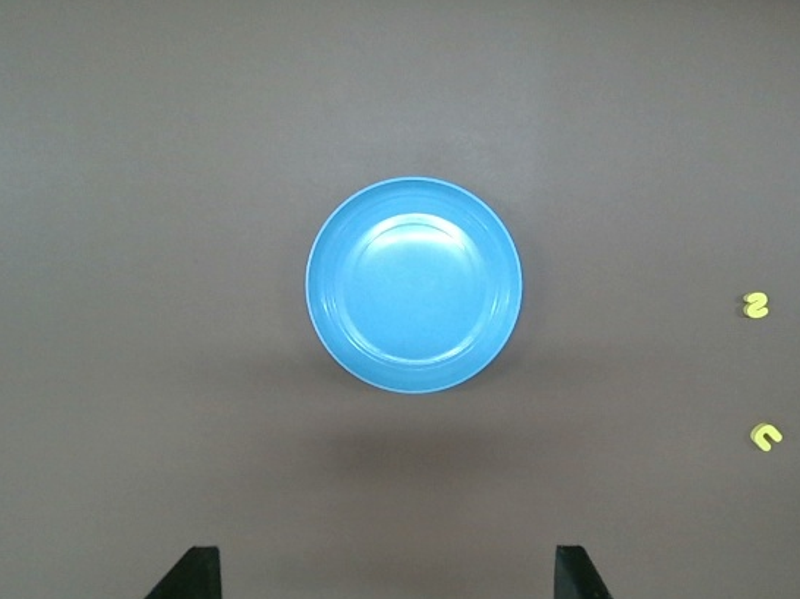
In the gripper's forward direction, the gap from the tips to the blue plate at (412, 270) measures 377 millimeters.
